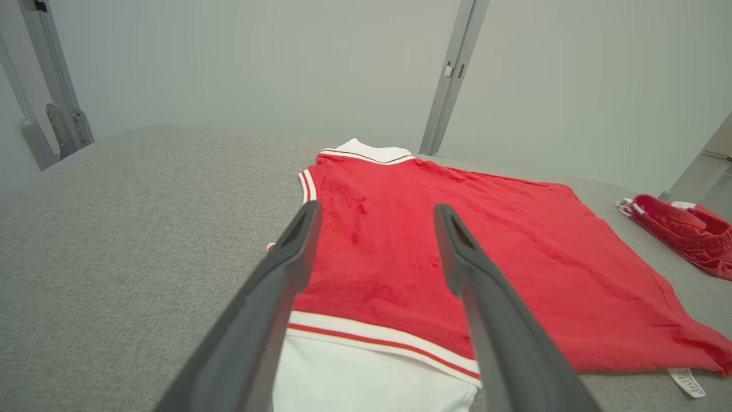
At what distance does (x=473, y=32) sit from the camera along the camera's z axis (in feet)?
2.214

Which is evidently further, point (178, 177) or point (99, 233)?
point (178, 177)

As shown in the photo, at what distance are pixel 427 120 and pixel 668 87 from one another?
0.723m

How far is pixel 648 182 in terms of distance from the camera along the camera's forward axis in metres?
0.966

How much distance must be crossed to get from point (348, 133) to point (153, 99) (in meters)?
0.513

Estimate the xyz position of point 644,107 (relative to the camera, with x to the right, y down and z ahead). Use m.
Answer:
(0.837, -0.266, 0.805)

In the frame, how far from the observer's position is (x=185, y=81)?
686mm

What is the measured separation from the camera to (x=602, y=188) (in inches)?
21.20

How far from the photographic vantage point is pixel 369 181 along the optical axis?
0.360 meters

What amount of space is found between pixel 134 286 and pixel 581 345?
35.1cm

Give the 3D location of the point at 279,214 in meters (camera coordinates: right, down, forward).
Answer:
(-0.091, 0.019, 0.293)

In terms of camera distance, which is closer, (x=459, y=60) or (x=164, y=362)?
(x=164, y=362)

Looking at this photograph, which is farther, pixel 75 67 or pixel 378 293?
pixel 75 67

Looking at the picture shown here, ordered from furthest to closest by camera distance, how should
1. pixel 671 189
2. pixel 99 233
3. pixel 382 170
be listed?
1. pixel 671 189
2. pixel 382 170
3. pixel 99 233

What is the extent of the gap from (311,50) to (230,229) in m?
0.558

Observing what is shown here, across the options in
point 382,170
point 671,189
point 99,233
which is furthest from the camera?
point 671,189

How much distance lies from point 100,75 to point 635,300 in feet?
3.592

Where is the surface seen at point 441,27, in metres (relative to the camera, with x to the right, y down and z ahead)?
(0.178, -0.404, 0.663)

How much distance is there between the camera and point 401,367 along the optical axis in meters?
0.188

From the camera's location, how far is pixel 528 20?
0.672 metres

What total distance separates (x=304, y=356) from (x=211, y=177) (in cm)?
24.1

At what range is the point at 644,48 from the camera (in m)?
0.714

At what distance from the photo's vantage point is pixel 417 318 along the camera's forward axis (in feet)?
0.698
